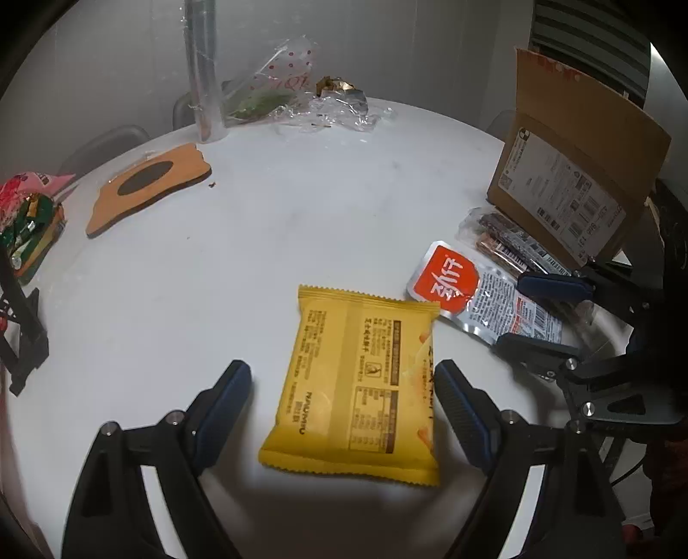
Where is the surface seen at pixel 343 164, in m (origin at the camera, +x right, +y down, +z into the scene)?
(0.000, -0.149, 0.286)

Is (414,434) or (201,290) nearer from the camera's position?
(414,434)

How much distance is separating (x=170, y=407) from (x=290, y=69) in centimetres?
49.5

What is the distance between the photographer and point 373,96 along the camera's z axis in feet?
3.443

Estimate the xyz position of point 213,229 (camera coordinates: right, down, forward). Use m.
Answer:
(-0.112, -0.053, 0.204)

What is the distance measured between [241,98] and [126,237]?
346 mm

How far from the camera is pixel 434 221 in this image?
8.68 inches

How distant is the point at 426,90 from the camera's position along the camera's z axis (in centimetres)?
112.8

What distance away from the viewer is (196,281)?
0.549ft

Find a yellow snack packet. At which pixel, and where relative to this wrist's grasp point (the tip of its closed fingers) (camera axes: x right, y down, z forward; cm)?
(357, 386), offset (0.7, 0.8, -2.0)

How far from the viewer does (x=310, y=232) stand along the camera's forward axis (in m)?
0.203

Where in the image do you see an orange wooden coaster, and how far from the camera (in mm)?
(146, 189), 246 mm

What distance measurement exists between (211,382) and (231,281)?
71mm

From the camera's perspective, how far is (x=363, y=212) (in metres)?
0.222

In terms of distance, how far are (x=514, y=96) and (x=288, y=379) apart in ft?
6.888

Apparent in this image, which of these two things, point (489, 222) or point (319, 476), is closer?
point (319, 476)

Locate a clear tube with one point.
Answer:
(202, 77)

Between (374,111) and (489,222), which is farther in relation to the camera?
(374,111)

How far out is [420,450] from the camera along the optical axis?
0.305ft

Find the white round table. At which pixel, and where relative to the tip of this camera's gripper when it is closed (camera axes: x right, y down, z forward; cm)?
(266, 223), offset (-6.4, -9.1, 7.8)

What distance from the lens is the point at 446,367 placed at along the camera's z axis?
0.104 meters
